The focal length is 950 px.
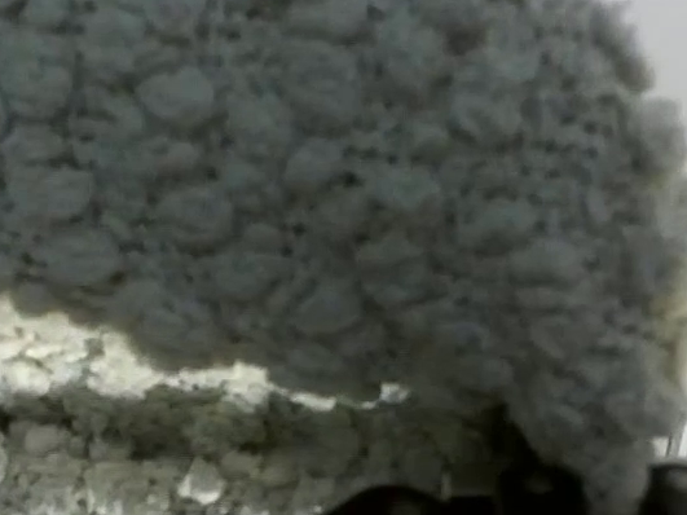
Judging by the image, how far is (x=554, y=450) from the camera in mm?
125

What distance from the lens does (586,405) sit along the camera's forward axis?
0.395ft

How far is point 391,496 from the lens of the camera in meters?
0.12

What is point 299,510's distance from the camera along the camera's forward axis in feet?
0.52

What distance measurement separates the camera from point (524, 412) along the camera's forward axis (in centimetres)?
12.6
